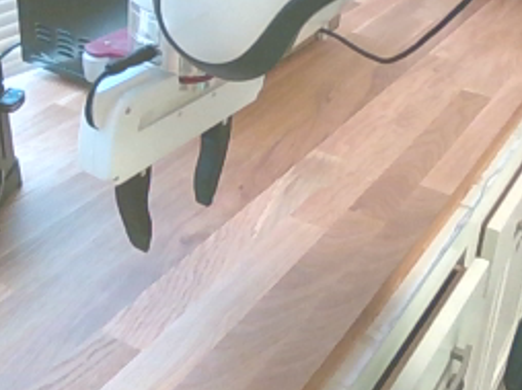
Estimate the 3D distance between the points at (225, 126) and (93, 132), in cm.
16.1
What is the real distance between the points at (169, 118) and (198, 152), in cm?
11.3
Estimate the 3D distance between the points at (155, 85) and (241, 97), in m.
0.13
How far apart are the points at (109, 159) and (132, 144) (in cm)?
2.2
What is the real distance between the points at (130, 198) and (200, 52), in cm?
22.4
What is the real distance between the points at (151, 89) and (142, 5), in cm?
6.4
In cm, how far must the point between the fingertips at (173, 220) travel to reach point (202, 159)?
6.2
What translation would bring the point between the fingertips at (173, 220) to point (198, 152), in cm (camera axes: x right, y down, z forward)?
2.0, -6.1, 1.2
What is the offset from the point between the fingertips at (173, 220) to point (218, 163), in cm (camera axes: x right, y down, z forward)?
3.8, -5.1, 1.5
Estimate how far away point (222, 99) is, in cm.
71.2
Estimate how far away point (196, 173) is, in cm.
76.6
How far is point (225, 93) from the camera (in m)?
0.71
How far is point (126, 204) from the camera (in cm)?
67.9
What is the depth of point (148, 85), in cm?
61.2
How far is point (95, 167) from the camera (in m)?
0.61
